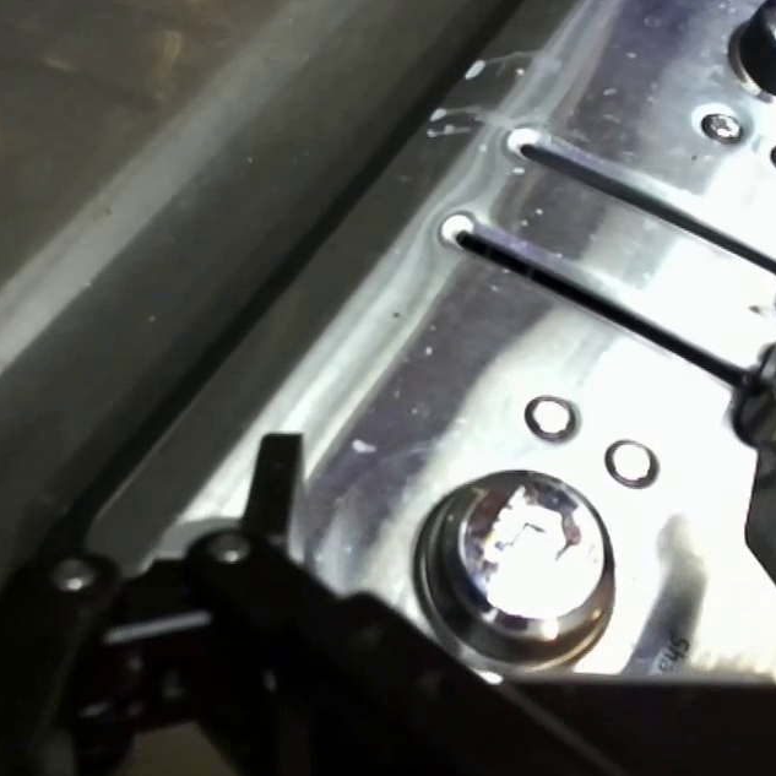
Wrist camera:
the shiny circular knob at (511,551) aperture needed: 3.8 cm.
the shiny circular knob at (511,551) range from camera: 17.9 cm.
